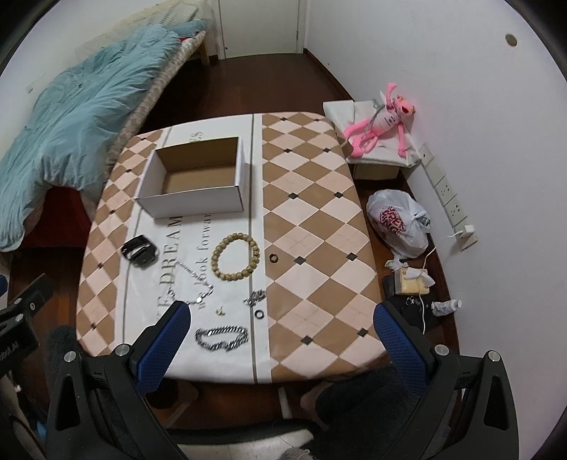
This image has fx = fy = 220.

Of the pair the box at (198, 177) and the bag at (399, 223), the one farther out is the bag.
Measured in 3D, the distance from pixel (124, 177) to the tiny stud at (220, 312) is 40.4 cm.
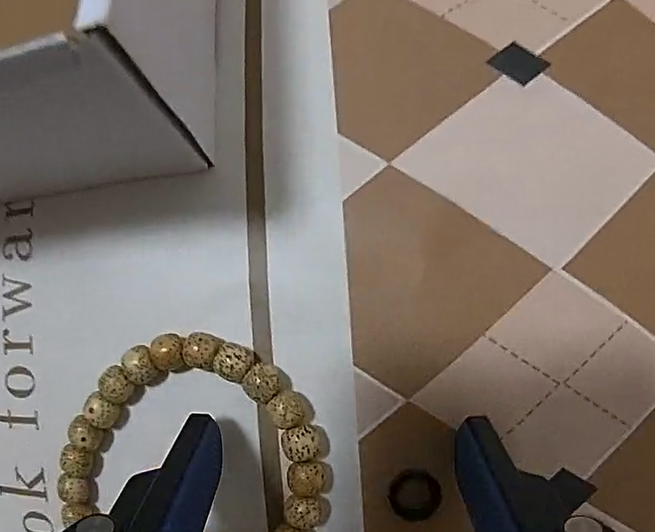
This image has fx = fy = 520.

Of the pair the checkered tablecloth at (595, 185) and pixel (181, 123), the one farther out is the checkered tablecloth at (595, 185).
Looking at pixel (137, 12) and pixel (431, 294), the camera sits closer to pixel (137, 12).
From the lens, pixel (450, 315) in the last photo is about 12.8 cm away.
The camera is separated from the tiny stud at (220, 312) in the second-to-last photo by 30.2 cm.
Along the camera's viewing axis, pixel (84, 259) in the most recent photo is 13.6 cm out.
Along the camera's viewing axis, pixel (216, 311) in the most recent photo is 13.2 cm out.
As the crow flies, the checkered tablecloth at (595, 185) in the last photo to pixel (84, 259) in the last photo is 14.4 cm.
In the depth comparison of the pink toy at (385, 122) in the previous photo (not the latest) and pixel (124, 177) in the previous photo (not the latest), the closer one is pixel (124, 177) in the previous photo (not the latest).
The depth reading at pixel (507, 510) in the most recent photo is 7.8 cm.
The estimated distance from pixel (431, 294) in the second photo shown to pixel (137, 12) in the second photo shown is 9.3 cm.
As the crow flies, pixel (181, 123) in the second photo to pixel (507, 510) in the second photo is 10.1 cm.
